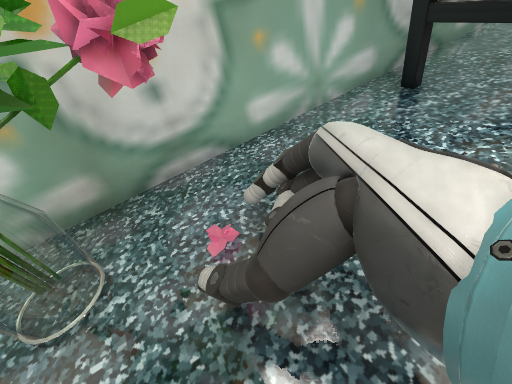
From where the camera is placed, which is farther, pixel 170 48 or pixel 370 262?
pixel 170 48

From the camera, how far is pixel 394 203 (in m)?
0.064

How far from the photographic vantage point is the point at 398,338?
0.134 m

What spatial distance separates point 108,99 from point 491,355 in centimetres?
27.9

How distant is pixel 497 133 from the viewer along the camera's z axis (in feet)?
0.773

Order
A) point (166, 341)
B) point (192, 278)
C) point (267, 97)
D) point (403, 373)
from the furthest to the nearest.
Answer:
point (267, 97), point (192, 278), point (166, 341), point (403, 373)

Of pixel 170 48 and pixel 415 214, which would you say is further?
pixel 170 48

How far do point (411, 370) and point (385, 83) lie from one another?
0.357 metres

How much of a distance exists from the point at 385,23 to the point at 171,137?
322 mm

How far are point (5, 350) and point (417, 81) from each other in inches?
18.93

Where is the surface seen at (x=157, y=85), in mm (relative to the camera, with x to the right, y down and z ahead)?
(-95, -102, 246)

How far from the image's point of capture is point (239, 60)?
27.3 cm

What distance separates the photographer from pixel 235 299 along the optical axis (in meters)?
0.120

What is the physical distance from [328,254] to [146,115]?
236 millimetres

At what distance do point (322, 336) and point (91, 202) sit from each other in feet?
0.837

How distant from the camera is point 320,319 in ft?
0.491

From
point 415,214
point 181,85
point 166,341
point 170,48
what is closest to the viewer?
point 415,214

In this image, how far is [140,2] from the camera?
4.14 inches

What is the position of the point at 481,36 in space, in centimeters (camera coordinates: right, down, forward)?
(36.7, -25.3, 41.6)

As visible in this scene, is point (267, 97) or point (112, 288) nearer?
point (112, 288)

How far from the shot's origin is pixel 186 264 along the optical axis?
20.1cm

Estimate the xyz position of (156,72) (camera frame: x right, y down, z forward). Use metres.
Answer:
(-0.093, -0.112, 0.240)

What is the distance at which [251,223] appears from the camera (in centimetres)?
21.8
